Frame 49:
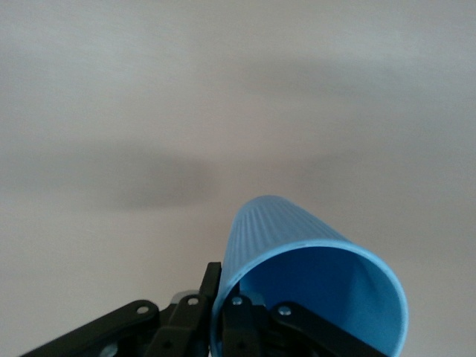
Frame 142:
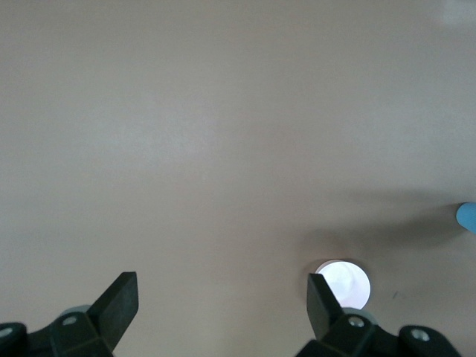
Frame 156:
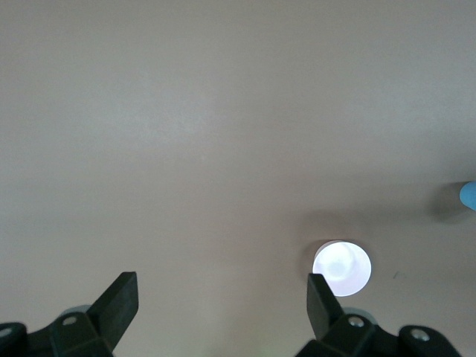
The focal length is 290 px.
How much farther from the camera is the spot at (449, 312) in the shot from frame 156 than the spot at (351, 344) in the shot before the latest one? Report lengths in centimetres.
54.8 cm
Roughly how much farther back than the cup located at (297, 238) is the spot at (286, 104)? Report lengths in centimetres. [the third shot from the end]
16.4 cm
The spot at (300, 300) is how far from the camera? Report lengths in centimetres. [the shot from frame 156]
65.8 cm
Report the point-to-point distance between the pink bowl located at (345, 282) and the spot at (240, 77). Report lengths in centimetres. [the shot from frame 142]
50.5 cm
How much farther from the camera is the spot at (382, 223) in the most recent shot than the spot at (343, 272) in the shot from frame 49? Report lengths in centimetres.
43.8 cm
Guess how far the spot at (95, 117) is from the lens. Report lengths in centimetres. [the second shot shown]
63.7 cm
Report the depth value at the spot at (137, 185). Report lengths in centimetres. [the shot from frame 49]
32.4 cm
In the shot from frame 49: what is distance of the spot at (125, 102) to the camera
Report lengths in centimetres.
28.9 cm
